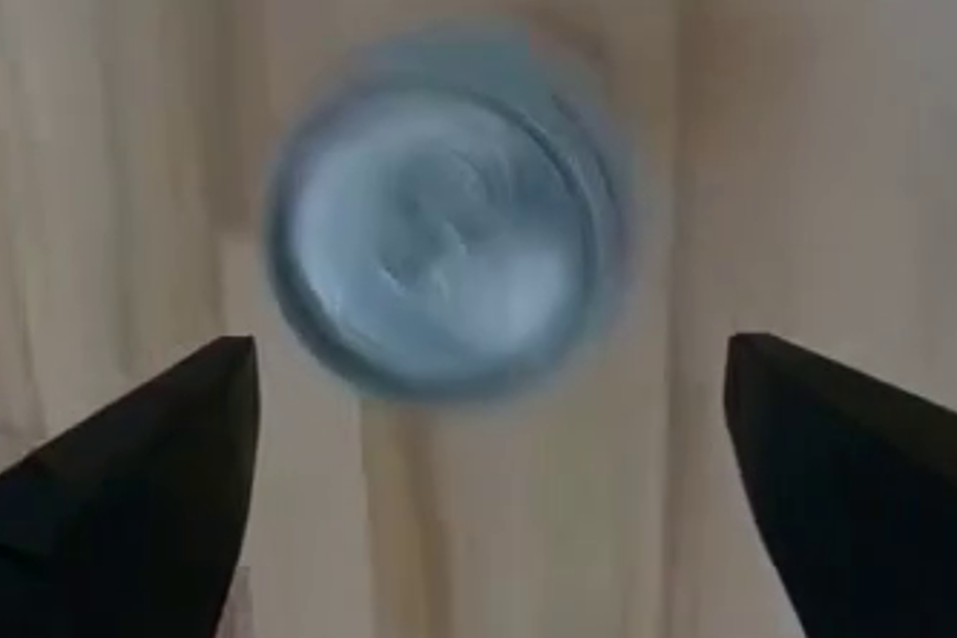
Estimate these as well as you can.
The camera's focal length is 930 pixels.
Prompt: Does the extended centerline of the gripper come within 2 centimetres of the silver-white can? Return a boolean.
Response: true

